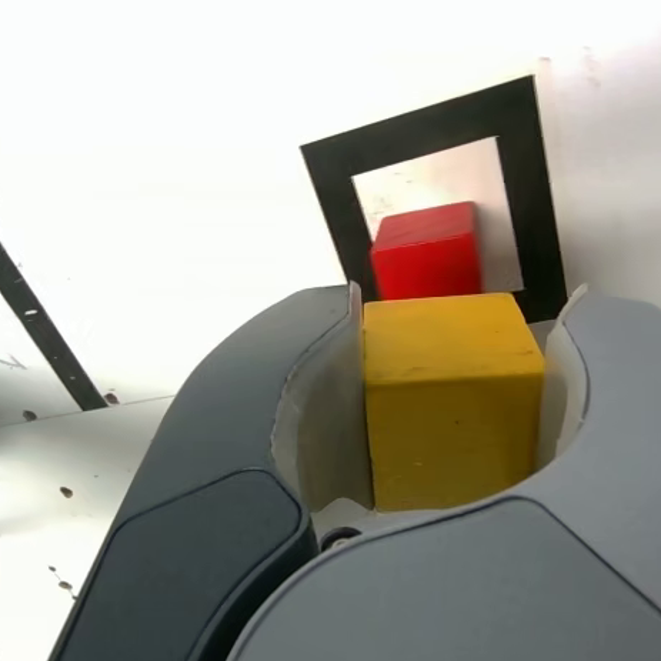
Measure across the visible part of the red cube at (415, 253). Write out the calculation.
Physical size ~ 4.0 cm
Endpoints: (371, 258), (476, 247)
Size in the image = sqrt((476 - 371)**2 + (258 - 247)**2) = 106 px
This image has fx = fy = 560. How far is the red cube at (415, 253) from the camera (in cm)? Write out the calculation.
Distance from the camera = focal length * physical size / size in the image = 560 * 4.0 / 106 = 21.1 cm
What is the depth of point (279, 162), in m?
0.242
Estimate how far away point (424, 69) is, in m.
0.215
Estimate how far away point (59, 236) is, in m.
0.278
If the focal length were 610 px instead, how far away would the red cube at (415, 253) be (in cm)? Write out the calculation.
Distance from the camera = focal length * physical size / size in the image = 610 * 4.0 / 106 = 23.0 cm
